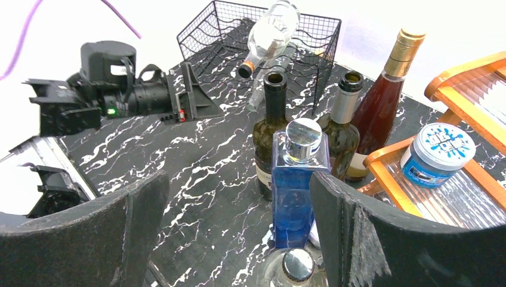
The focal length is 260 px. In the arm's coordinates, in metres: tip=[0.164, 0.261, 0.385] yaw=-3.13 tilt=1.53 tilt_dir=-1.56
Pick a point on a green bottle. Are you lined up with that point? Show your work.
Green bottle: at (272, 122)
Spot straight below the gripper: (265, 275)
Error right in the picture: about 0.025 m
Error up in the picture: about 0.173 m
Picture right, in the arm's axes = (cos(yaw), sin(yaw)) = (cos(-3.13), sin(-3.13)) = (-1.000, -0.012)
Picture up, in the arm's axes = (-sin(yaw), cos(yaw)) = (0.012, -1.000)
Move = error right * picture right + error up * picture up = 0.025 * (-1.000, -0.012) + 0.173 * (0.012, -1.000) = (-0.023, -0.173) m
New position = tip + move = (0.164, 0.261) + (-0.023, -0.173) = (0.141, 0.088) m
Distance to move = sqrt((-0.023)^2 + (-0.173)^2) = 0.175 m
Lined up (within 0.02 m)? 0.175 >= 0.02, so no
